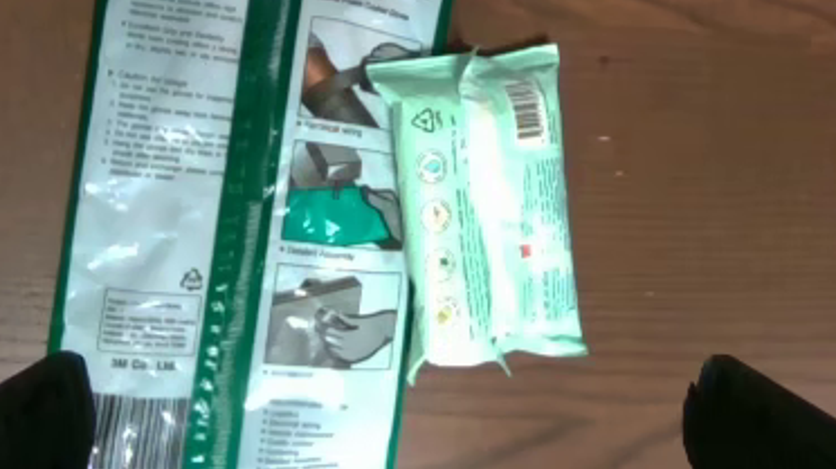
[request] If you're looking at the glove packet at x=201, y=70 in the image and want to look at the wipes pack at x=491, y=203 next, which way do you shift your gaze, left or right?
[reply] right
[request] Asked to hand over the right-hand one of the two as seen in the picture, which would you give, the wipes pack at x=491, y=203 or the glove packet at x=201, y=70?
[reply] the wipes pack
